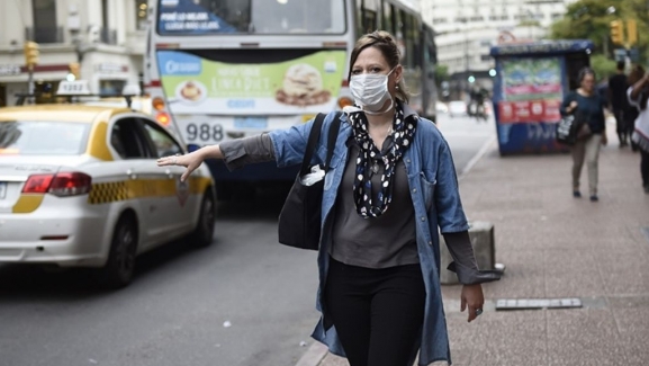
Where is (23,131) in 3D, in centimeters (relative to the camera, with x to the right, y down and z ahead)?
(-264, -45, 913)

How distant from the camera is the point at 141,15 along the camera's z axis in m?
51.9

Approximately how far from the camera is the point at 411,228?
160 inches

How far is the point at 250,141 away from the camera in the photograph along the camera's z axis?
4187mm

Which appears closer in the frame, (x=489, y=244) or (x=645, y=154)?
(x=489, y=244)

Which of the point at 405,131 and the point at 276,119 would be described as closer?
the point at 405,131

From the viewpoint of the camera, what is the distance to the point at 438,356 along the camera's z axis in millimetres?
4043

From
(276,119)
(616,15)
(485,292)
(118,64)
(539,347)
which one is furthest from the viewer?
(616,15)

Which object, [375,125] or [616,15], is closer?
[375,125]

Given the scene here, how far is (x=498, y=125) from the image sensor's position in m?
23.8

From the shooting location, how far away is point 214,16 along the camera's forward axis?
14039 millimetres

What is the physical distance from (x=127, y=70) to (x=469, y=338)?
1817 inches

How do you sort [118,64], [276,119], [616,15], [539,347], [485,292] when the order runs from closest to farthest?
[539,347] → [485,292] → [276,119] → [118,64] → [616,15]

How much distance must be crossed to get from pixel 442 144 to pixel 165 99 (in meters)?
10.3

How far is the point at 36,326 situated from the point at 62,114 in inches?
95.5

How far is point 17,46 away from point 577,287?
42266mm

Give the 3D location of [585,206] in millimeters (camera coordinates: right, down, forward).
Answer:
(3349, 303, 13346)

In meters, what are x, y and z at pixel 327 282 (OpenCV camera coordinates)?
(0.01, 0.40, 4.21)

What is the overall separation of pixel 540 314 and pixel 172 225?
14.4 feet

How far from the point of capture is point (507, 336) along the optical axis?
22.1ft

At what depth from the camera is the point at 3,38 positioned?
46775 millimetres

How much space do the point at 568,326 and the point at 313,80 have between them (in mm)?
7525

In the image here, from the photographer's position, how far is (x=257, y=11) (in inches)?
548
